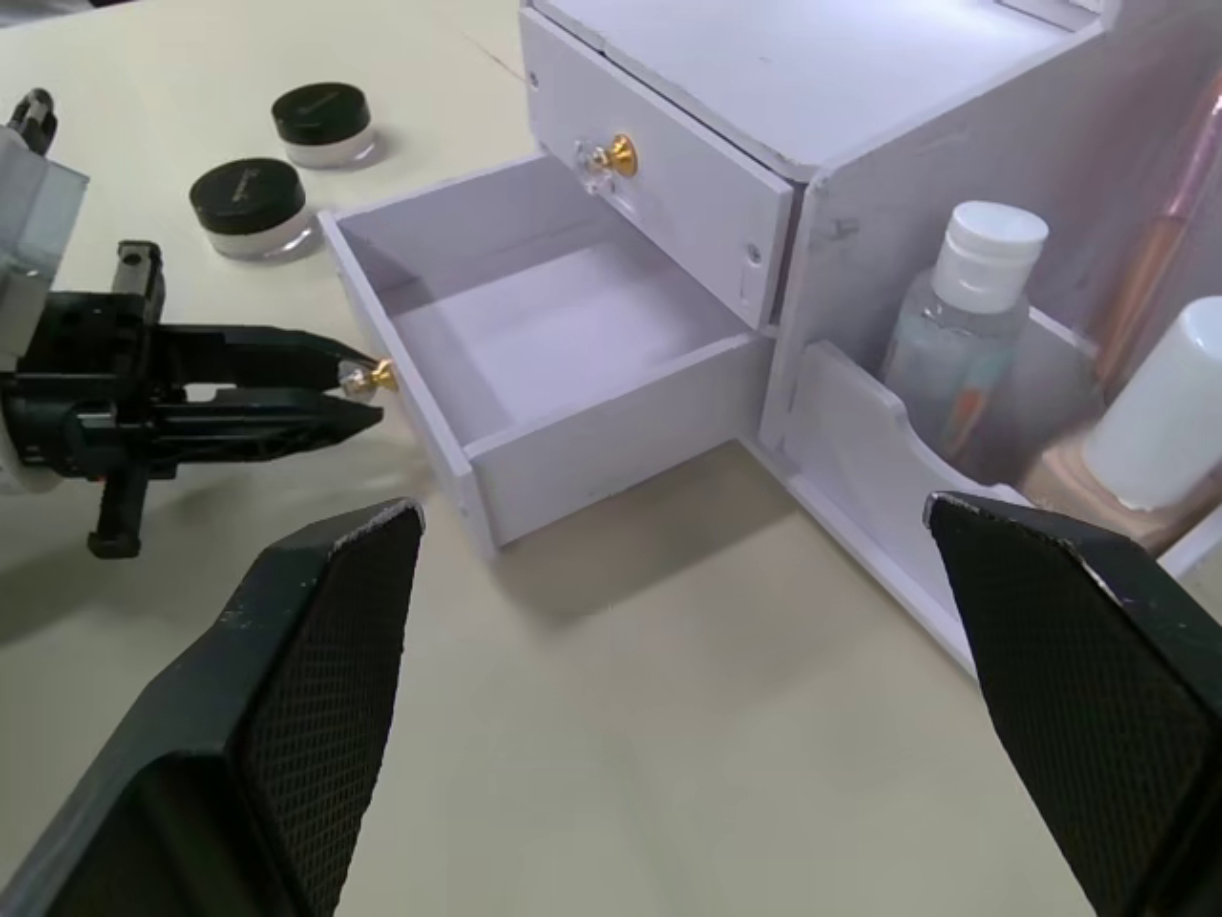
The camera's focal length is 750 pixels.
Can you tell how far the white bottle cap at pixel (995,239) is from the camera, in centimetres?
17.5
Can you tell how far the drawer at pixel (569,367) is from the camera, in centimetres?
29.8
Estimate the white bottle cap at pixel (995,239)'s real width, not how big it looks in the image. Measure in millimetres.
21
